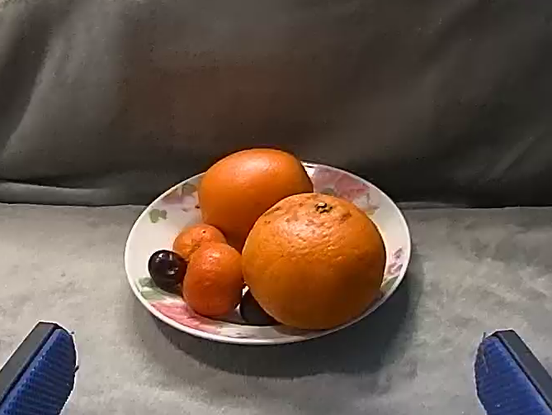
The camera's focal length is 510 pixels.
The orange at pixel (315, 259) doesn't move, so does the floral plate at pixel (173, 210) have to travel farther from the camera or closer to the camera to get to it?
closer
Compared with the orange at pixel (315, 259), is the floral plate at pixel (173, 210) further right or left in the photo?
left
Is the measured width of the orange at pixel (315, 259) above 40 mm? True or false?
true
